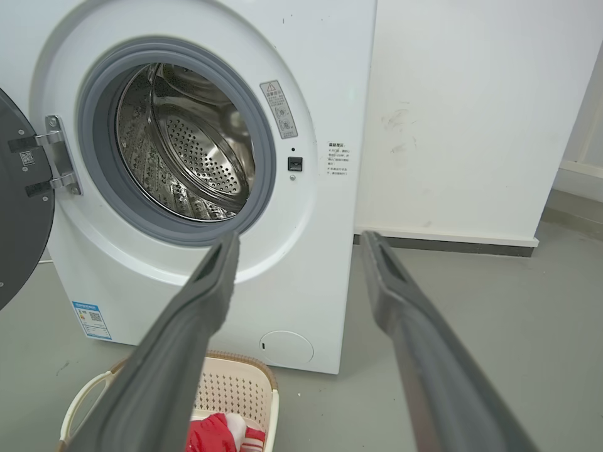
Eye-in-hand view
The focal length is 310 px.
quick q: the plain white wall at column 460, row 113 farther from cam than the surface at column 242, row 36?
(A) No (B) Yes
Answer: B
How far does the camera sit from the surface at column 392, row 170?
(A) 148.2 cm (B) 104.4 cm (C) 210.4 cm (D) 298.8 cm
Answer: B
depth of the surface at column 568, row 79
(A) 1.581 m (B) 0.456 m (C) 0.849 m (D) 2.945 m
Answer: C
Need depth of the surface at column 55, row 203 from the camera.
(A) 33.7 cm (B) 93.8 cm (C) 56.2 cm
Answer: C
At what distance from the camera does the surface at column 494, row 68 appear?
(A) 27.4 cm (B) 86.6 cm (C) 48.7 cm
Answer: B
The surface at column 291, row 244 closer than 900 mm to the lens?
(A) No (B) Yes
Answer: B
